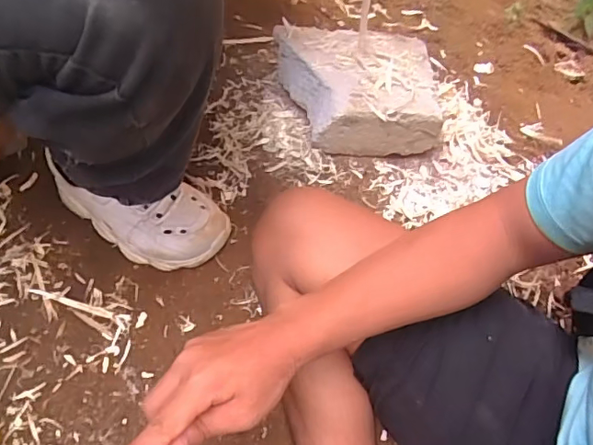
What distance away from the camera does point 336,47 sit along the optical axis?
2.375ft

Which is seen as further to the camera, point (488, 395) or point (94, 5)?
point (488, 395)

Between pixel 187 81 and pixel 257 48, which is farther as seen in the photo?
pixel 257 48

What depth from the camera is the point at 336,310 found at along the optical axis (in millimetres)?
405

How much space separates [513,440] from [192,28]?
410mm

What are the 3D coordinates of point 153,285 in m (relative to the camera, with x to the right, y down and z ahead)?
(-0.181, 0.080, 0.659)

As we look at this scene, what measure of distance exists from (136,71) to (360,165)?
0.372 meters

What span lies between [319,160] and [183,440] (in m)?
0.406

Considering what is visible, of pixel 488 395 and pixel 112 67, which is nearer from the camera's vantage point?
pixel 112 67

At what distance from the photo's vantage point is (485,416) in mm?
435

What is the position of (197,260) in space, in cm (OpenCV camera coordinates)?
(-12.4, 4.8, 65.1)

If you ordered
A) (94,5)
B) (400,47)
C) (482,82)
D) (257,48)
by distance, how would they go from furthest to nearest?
(482,82)
(257,48)
(400,47)
(94,5)

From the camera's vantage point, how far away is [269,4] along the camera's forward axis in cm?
92.8

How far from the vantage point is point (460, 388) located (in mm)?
441

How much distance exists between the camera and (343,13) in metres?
1.007

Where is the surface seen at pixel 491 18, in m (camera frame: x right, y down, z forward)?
(0.424, -0.443, 1.105)

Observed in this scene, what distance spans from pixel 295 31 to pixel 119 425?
55.8 centimetres

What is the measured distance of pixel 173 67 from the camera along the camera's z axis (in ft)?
1.222

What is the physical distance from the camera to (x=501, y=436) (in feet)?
1.413

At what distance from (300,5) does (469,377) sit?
2.433 ft

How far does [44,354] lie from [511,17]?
106.7 cm

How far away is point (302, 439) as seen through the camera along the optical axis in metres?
0.484

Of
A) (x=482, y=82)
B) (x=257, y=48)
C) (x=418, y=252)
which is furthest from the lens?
(x=482, y=82)
